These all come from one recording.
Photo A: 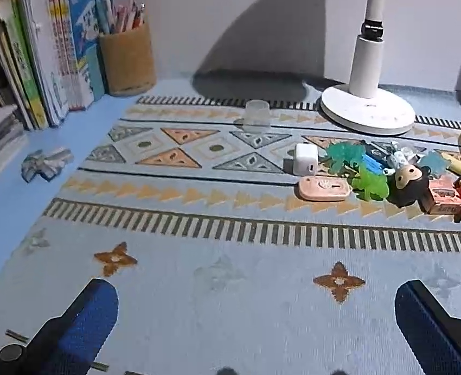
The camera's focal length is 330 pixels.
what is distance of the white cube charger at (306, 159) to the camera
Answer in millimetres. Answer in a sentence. Its depth is about 364 millimetres.
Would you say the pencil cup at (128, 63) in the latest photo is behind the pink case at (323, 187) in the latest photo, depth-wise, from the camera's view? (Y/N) Y
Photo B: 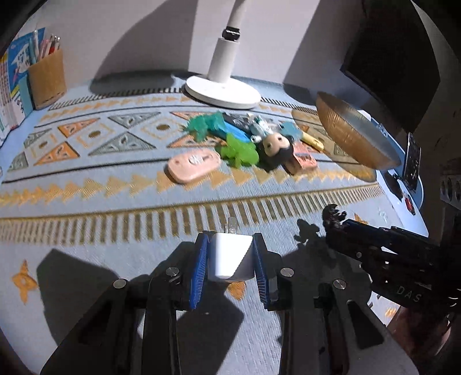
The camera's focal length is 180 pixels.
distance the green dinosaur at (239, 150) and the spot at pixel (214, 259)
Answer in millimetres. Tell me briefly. approx 129 millimetres
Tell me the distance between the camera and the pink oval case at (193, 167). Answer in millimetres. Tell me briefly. About 171 millimetres from the camera.
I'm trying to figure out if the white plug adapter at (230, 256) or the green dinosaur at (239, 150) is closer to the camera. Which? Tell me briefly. Closer: the white plug adapter
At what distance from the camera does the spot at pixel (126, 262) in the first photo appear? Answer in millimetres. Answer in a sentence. It's roughly 290 millimetres from the lens.
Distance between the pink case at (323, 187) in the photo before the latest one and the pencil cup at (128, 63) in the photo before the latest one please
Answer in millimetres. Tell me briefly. Roughly 407 millimetres.
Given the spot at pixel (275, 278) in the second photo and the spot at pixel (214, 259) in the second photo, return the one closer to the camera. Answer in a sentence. The spot at pixel (275, 278) in the second photo is nearer the lens.
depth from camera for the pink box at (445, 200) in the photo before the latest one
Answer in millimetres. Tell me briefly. Depth: 310 millimetres.
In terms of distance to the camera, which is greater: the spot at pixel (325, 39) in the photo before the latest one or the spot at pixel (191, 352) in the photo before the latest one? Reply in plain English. The spot at pixel (325, 39) in the photo before the latest one.
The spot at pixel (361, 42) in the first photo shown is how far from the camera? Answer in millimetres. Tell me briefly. Approximately 457 millimetres.
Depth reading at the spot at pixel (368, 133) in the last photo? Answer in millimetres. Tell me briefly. 387 millimetres or so.
